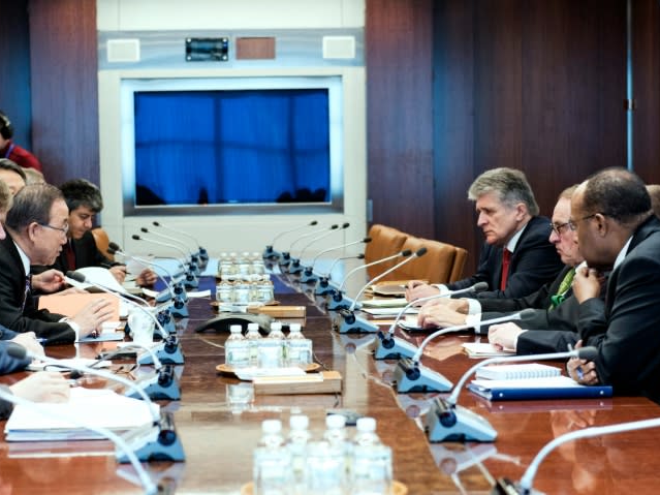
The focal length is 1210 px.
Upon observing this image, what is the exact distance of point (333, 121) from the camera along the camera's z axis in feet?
30.7

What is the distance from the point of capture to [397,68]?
9.16m

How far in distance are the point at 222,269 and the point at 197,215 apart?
304 centimetres

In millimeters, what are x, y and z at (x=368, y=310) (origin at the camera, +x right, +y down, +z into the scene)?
(152, 251, 4836)

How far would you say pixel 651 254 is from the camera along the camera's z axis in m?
3.18

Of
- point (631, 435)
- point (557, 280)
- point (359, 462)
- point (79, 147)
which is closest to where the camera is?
point (359, 462)

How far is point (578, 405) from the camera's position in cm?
277

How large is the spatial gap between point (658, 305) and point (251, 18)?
645 centimetres

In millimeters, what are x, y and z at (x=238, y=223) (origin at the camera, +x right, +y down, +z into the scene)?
(-710, -183, 9347)

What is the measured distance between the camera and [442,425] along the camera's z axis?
2.32 meters

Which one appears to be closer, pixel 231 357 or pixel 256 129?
pixel 231 357

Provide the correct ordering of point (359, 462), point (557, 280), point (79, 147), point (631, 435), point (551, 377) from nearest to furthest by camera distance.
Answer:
1. point (359, 462)
2. point (631, 435)
3. point (551, 377)
4. point (557, 280)
5. point (79, 147)

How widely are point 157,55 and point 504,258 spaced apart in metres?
4.36

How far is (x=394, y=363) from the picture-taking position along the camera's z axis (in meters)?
3.36

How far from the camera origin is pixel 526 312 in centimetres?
307

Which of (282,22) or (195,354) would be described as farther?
(282,22)

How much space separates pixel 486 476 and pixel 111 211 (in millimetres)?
7424

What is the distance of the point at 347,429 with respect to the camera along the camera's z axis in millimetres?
2243

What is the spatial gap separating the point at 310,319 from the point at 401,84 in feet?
16.2

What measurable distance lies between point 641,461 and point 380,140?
23.3 feet

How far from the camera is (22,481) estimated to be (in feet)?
6.91

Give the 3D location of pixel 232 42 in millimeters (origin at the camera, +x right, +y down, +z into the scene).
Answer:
(-734, -1546, 9152)

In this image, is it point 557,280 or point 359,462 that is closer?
point 359,462
